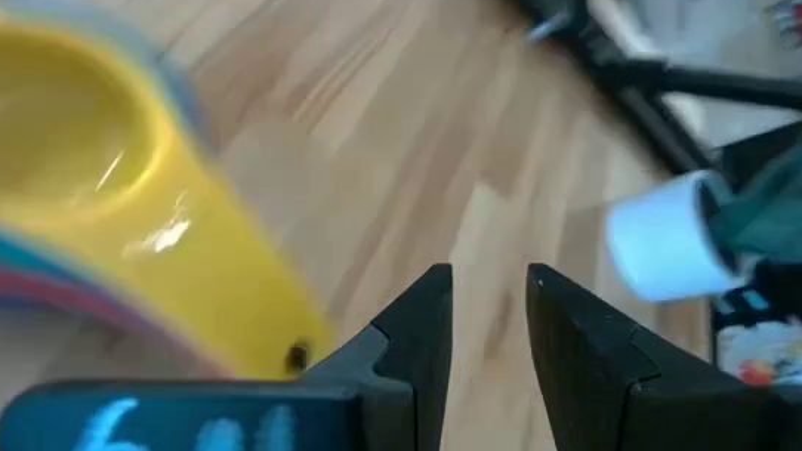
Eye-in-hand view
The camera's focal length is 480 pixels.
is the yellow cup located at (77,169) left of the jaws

yes

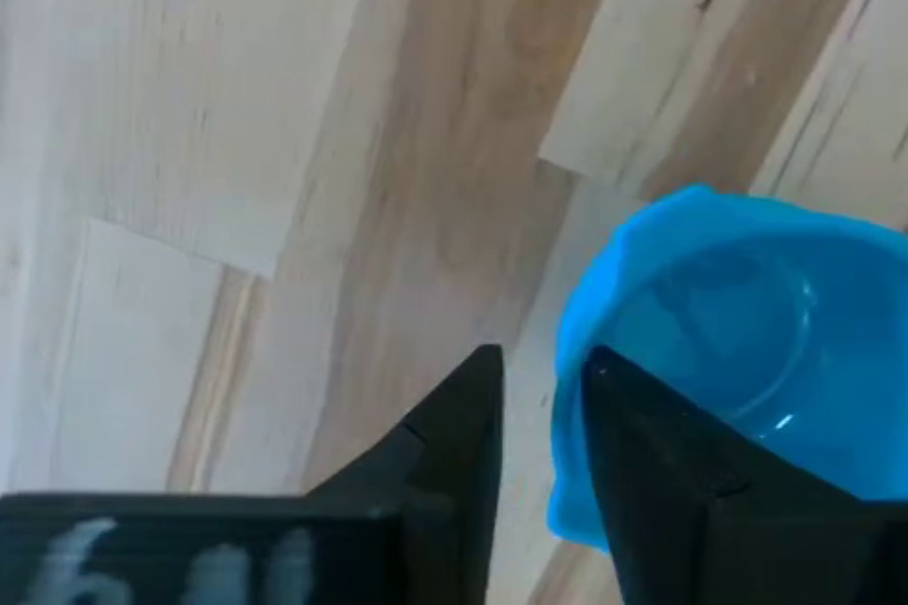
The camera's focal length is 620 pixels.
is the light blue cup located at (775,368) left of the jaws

no

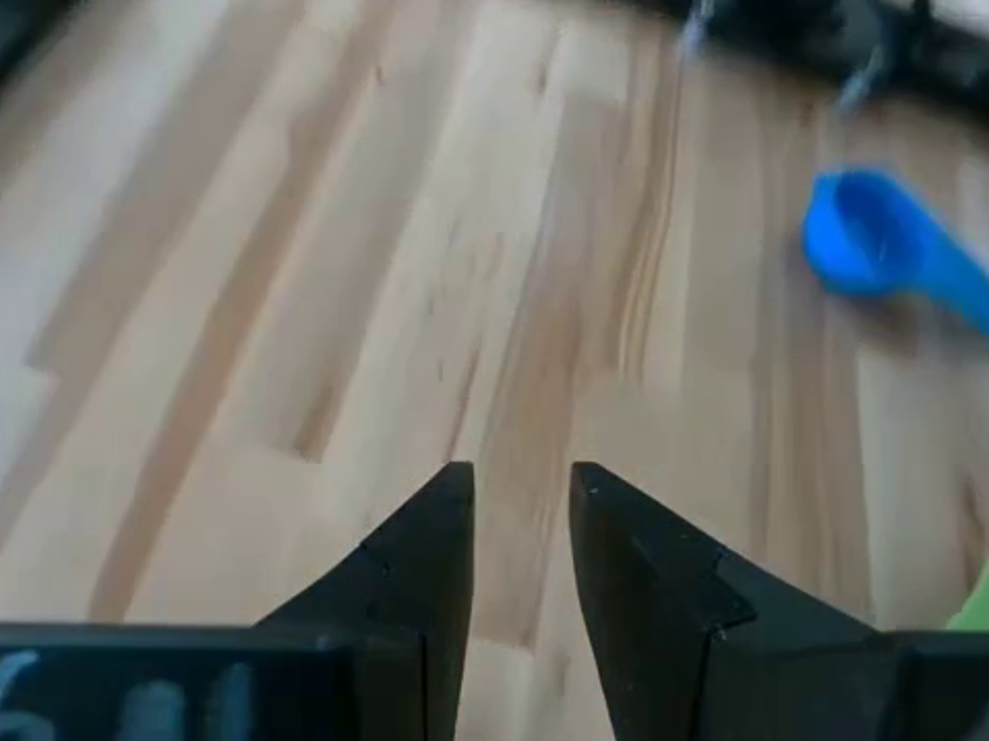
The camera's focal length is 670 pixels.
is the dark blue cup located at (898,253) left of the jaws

no

